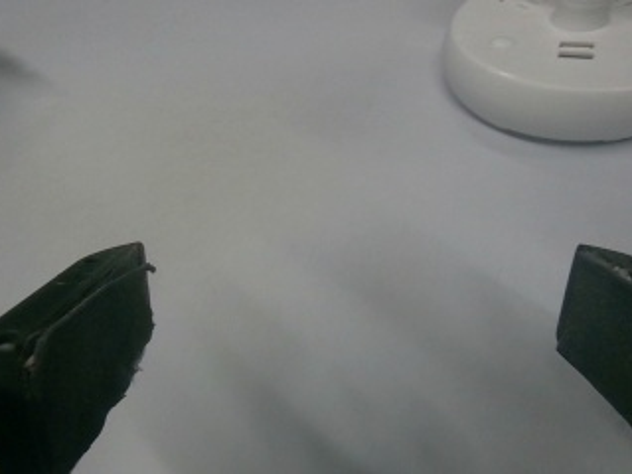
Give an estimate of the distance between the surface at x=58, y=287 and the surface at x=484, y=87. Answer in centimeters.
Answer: 18.7 cm
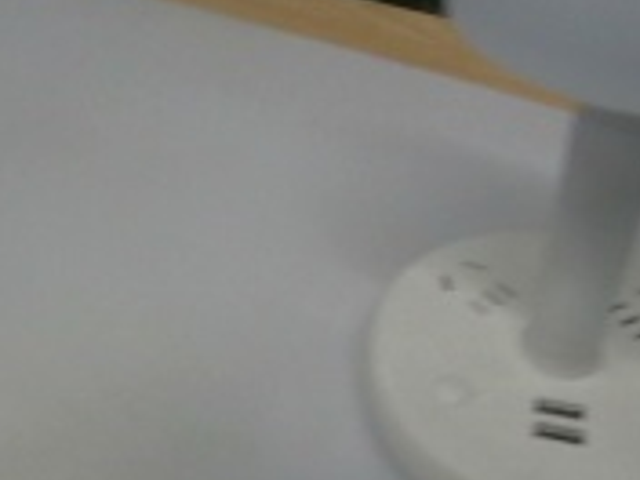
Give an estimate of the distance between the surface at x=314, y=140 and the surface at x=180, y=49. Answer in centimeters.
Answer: 12.6 cm
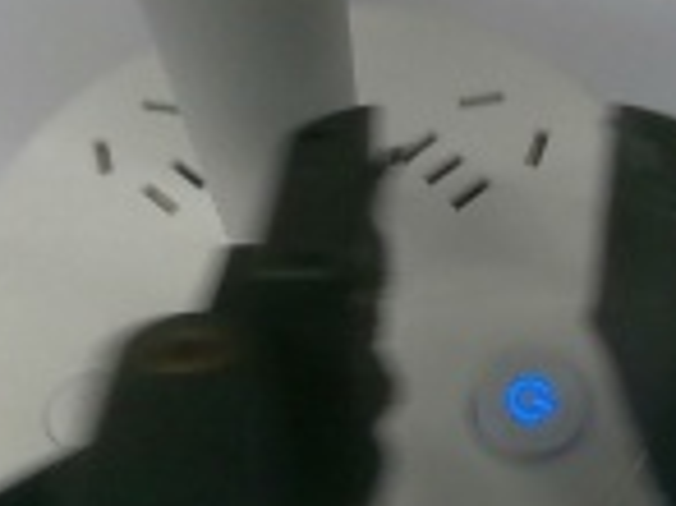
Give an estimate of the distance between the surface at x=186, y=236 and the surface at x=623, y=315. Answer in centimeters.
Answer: 8.2 cm
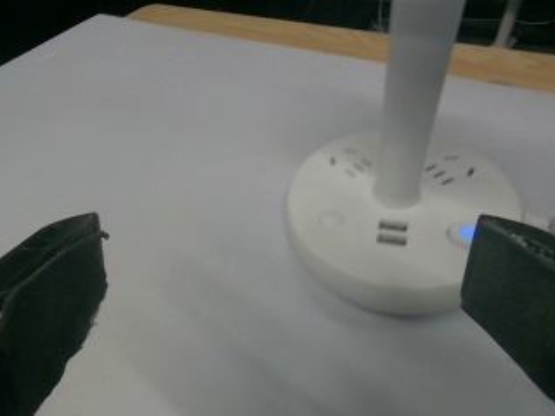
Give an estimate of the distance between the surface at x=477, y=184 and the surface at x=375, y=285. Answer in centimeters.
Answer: 8.2 cm
